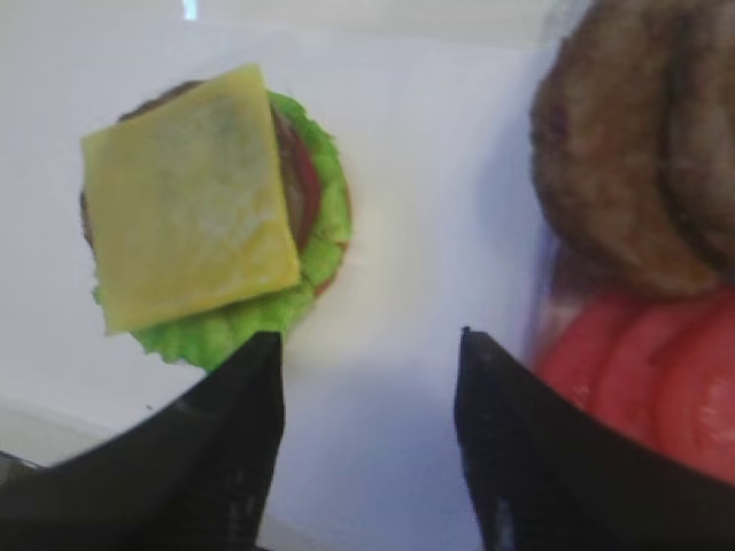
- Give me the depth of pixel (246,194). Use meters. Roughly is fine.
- 0.20 m
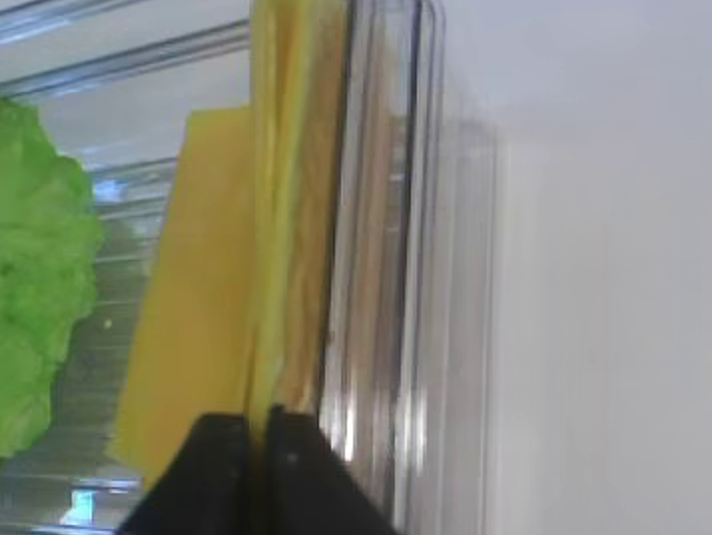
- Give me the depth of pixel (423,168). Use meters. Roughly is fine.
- 0.17 m
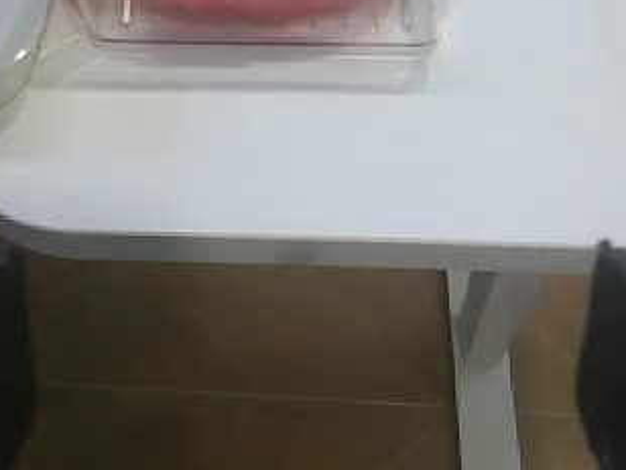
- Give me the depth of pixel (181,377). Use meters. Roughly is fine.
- 1.18 m
